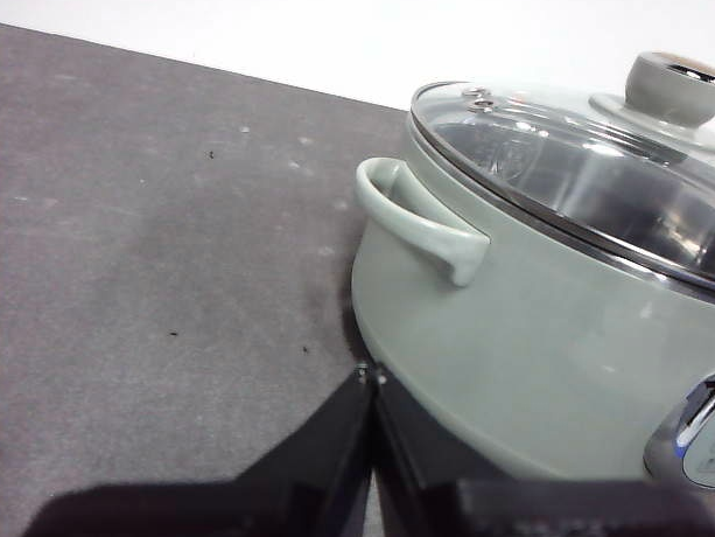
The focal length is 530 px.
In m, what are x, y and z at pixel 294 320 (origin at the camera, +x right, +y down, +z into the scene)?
(-0.039, 0.032, 0.331)

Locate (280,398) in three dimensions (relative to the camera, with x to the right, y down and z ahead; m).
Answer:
(-0.040, 0.068, 0.277)

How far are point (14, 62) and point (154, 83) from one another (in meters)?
0.14

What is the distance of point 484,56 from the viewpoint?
791 millimetres

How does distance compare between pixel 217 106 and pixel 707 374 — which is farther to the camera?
pixel 217 106

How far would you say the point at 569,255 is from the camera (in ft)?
0.65

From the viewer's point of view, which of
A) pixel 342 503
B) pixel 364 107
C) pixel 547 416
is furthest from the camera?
pixel 364 107

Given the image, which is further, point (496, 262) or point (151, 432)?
point (151, 432)

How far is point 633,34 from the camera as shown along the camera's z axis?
2.622 ft

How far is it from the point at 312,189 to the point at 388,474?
41.4 centimetres

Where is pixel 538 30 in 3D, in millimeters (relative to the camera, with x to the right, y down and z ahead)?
(265, -349, 778)

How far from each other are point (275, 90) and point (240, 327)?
18.92 inches

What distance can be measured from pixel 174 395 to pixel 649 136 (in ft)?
0.87

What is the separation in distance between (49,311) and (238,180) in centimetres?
21.5

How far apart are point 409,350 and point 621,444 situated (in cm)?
9.9

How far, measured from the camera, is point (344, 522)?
3.57 inches

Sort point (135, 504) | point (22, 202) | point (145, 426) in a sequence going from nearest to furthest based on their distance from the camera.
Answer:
point (135, 504), point (145, 426), point (22, 202)

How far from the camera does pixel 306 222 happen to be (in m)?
0.44

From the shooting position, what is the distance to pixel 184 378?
274mm

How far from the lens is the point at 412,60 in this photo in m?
0.78

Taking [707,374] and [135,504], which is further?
[707,374]

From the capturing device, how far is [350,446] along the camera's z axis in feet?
0.30

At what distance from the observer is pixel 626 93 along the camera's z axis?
0.27m
